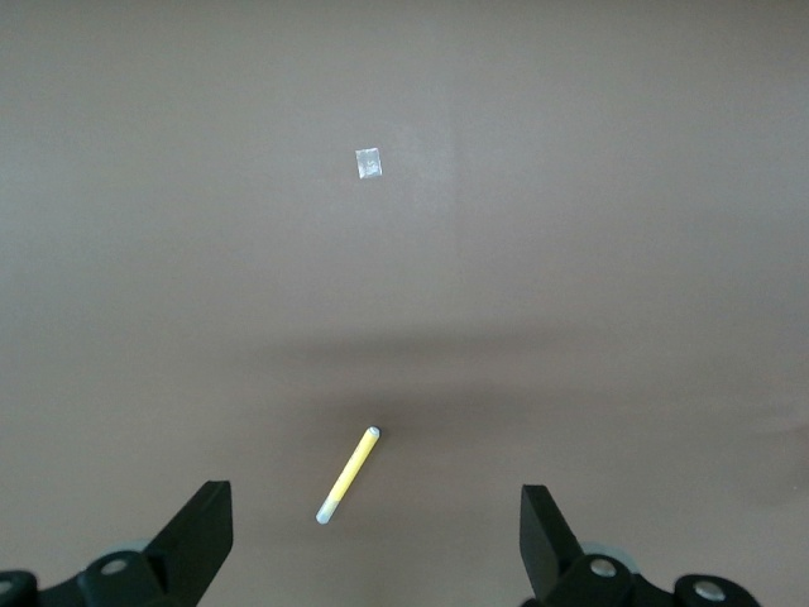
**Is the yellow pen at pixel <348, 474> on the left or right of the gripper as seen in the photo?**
left

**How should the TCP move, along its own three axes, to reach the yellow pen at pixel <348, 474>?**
left: 6.0 centimetres, down: 16.3 centimetres, forward: 38.5 centimetres

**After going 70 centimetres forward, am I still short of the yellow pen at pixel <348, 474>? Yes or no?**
no

